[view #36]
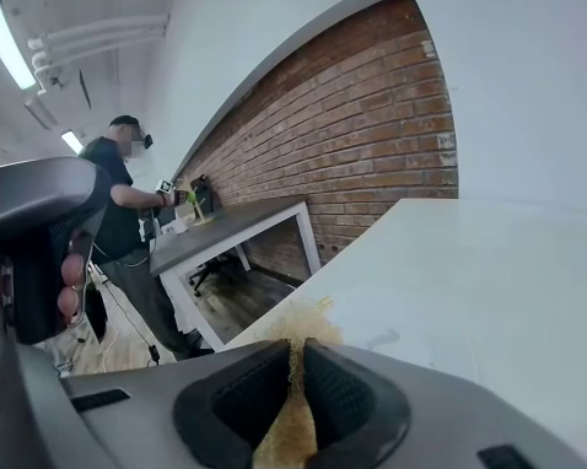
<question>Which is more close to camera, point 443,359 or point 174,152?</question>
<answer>Point 443,359.</answer>
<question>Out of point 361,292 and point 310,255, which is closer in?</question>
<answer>Point 361,292.</answer>
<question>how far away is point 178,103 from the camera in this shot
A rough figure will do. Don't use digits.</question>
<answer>Fifty-four inches.</answer>
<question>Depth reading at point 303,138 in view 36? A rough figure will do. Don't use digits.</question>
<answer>Thirty-three inches.</answer>
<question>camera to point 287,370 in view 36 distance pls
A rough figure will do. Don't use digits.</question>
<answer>Four inches.</answer>
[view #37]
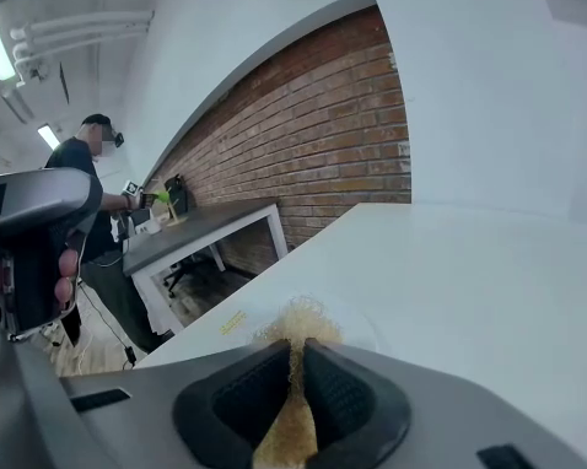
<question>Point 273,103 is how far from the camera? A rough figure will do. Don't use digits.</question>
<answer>Thirty-one inches.</answer>
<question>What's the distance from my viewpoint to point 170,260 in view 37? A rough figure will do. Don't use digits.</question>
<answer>Twenty-five inches.</answer>
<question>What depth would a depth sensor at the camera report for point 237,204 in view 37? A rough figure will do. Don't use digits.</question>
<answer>Forty-four inches.</answer>
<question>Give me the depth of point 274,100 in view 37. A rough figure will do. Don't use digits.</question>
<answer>Thirty inches.</answer>
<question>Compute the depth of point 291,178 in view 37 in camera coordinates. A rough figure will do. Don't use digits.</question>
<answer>Thirty-five inches.</answer>
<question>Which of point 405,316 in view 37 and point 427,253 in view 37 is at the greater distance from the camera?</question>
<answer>Point 427,253 in view 37.</answer>
